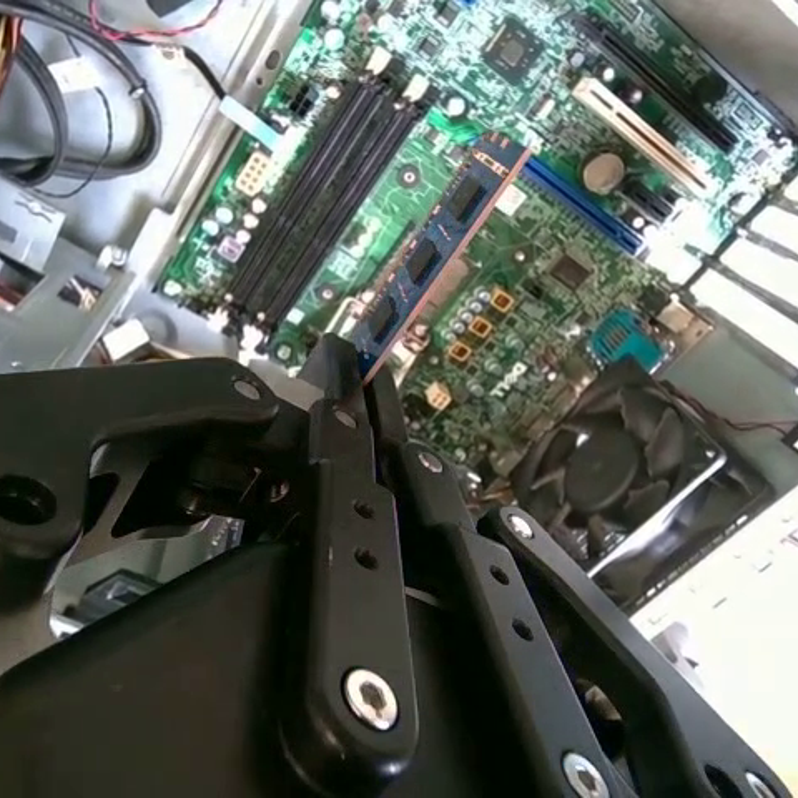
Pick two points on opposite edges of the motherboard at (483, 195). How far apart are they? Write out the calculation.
Actual size ~ 23.3 cm
Endpoints: (278, 76), (667, 302)
Size in the image = sqrt((667 - 278)**2 + (302 - 76)**2) = 450 px
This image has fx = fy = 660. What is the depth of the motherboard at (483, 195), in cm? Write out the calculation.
Depth = focal length * actual size / size in the image = 660 * 23.3 / 450 = 34.2 cm
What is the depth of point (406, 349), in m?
0.374
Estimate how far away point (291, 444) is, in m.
0.113
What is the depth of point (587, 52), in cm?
30.3
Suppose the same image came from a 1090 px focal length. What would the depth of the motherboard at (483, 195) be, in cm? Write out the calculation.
Depth = focal length * actual size / size in the image = 1090 * 23.3 / 450 = 56.4 cm
